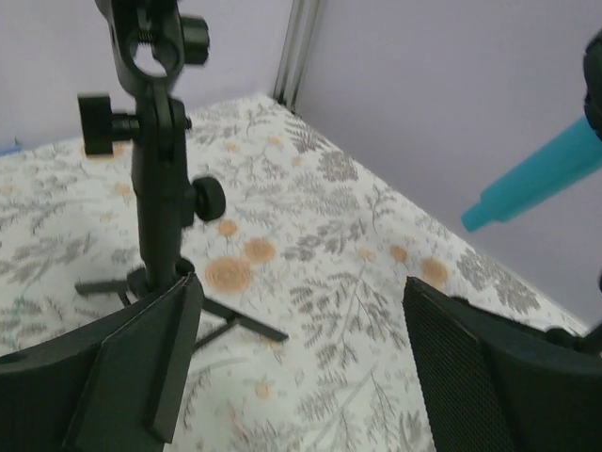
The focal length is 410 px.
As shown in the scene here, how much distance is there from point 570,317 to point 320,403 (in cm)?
29.1

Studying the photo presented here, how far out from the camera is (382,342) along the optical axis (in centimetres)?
33.0

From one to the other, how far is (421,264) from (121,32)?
34.3cm

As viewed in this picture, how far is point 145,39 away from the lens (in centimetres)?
14.2

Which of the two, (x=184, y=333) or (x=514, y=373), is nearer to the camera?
(x=514, y=373)

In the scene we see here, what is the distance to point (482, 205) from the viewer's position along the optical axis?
319mm

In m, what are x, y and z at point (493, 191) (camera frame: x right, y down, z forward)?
(0.147, -0.026, 0.306)

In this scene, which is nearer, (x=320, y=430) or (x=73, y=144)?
(x=320, y=430)

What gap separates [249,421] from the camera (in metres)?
0.262

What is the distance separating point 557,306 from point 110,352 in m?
0.490

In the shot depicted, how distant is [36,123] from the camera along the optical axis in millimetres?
399

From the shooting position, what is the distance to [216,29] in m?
0.480

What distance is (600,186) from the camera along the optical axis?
15.86 inches

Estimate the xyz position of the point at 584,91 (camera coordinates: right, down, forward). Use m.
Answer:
(0.273, -0.129, 0.383)

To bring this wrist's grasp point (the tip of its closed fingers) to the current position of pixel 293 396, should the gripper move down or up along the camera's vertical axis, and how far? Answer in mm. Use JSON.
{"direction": "down", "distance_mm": 99}

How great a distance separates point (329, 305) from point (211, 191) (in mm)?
195

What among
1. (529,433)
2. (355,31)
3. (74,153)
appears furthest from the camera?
(355,31)

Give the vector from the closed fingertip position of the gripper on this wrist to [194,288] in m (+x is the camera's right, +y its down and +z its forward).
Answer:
(-0.036, 0.001, -0.009)

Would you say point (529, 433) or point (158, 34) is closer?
point (529, 433)

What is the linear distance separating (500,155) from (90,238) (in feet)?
1.409

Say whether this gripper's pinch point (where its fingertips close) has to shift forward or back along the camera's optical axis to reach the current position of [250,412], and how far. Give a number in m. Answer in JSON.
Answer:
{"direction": "forward", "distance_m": 0.117}

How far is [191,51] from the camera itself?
0.147 meters

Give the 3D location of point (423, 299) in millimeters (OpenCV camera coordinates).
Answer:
(37, 22, 121)

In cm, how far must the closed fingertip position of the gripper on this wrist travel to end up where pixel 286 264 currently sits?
21.8

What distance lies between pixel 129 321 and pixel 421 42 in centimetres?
47.5

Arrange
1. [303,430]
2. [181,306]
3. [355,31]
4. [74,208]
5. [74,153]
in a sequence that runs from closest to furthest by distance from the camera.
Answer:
[181,306] → [303,430] → [74,208] → [74,153] → [355,31]

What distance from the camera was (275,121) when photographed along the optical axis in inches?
21.25
